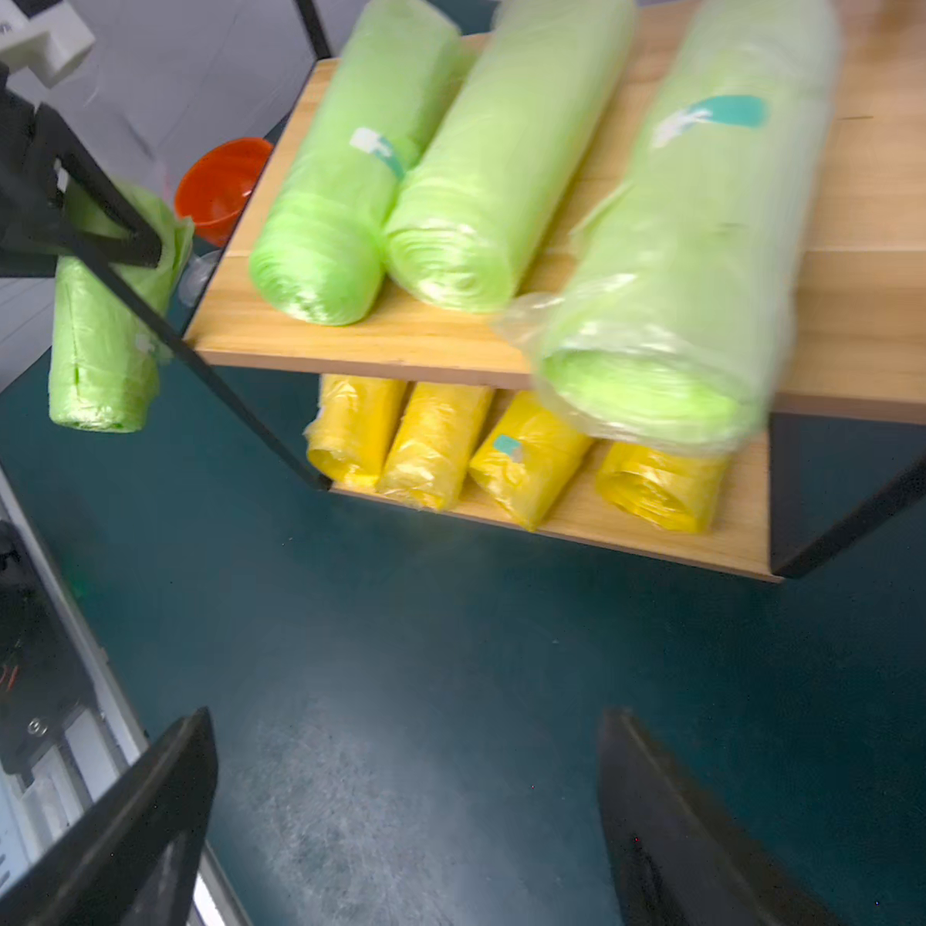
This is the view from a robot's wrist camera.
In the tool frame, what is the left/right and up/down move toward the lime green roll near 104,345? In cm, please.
14.3 centimetres to the left and 1.9 centimetres up, roughly.
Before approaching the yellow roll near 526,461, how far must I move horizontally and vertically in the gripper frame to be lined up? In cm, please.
In the gripper's own frame, pointing the fingers straight at the yellow roll near 526,461 calls for a shift of 8.1 centimetres to the right and 5.3 centimetres down.
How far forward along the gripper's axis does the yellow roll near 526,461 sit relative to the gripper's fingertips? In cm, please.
Around 21.3 centimetres to go.
